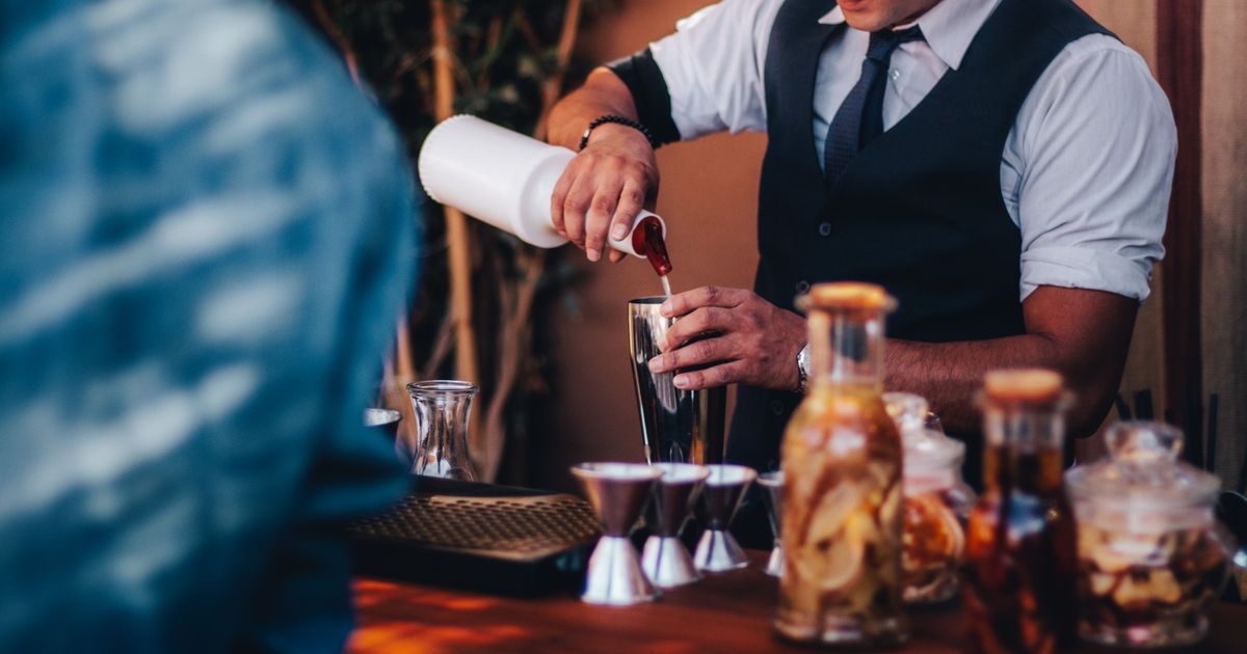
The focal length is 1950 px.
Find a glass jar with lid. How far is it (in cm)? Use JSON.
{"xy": [1146, 540], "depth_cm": 137.6}
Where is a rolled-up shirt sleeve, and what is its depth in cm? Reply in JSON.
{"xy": [1096, 173], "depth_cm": 211.9}
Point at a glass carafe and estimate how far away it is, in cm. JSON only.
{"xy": [842, 482], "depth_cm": 137.0}
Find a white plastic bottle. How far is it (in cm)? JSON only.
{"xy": [509, 182], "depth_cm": 211.0}
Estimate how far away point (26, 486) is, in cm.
108.3
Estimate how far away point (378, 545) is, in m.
1.63
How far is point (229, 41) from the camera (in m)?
1.11
